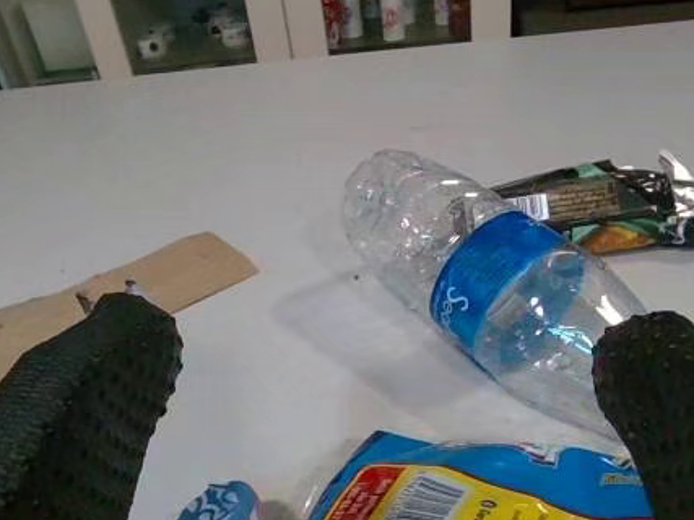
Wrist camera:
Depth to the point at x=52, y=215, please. ~388 mm.
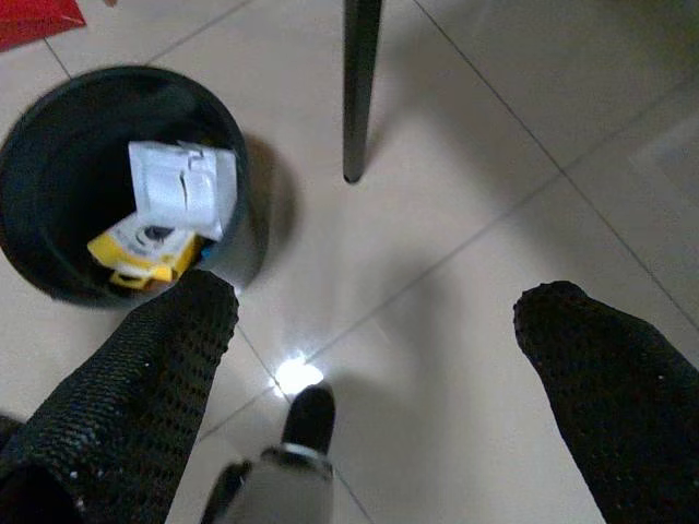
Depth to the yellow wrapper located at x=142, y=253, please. ~516 mm.
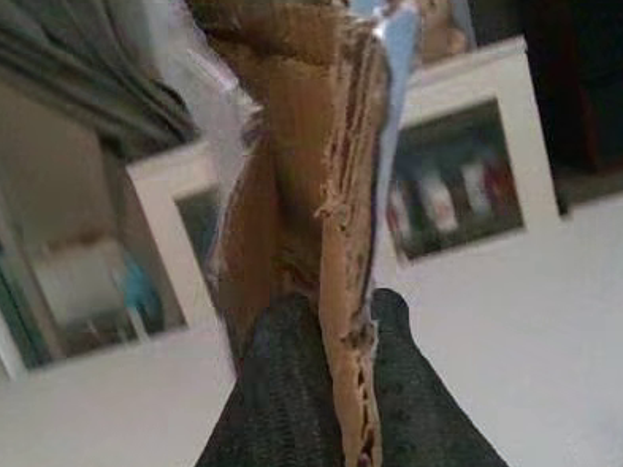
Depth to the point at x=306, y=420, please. ~64 mm.
